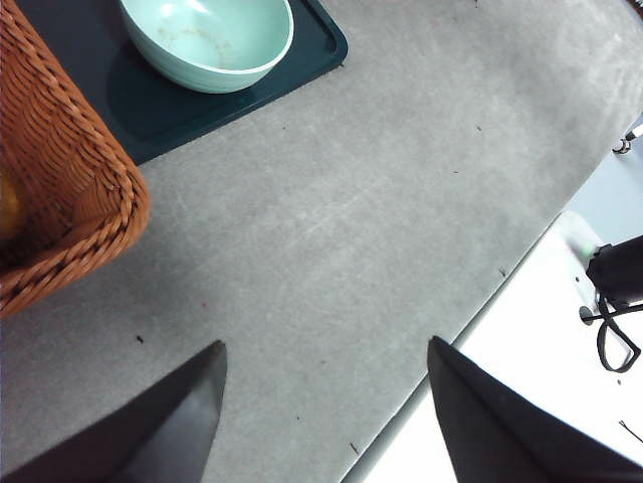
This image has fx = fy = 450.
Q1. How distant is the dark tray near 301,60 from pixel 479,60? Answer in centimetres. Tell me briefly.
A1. Best guess: 24.2 cm.

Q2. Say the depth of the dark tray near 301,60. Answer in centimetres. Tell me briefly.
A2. Close to 40.7 cm.

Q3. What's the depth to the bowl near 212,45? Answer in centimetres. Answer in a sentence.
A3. It's 37.1 cm away.

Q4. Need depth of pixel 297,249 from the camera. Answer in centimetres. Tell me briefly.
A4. Roughly 34.6 cm.

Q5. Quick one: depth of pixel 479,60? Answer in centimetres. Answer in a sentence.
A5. I'd say 53.4 cm.

